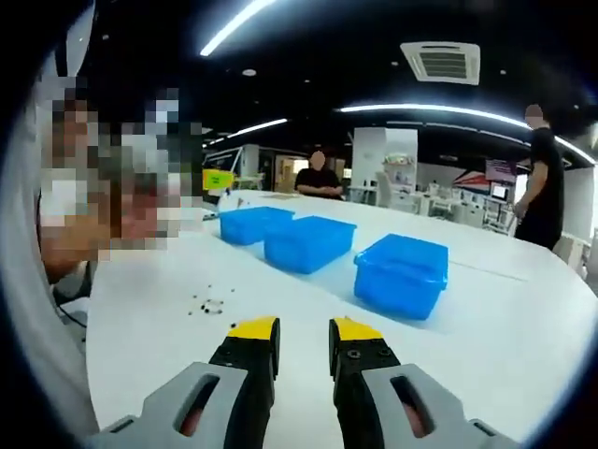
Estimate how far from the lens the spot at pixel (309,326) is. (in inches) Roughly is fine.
about 7 inches
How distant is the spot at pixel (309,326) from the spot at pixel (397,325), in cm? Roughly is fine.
about 10 centimetres
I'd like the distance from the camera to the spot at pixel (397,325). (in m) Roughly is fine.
about 0.18 metres
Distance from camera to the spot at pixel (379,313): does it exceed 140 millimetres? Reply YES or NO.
YES
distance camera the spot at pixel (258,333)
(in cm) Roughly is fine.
about 8 centimetres
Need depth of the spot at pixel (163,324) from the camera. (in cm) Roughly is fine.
about 16 centimetres
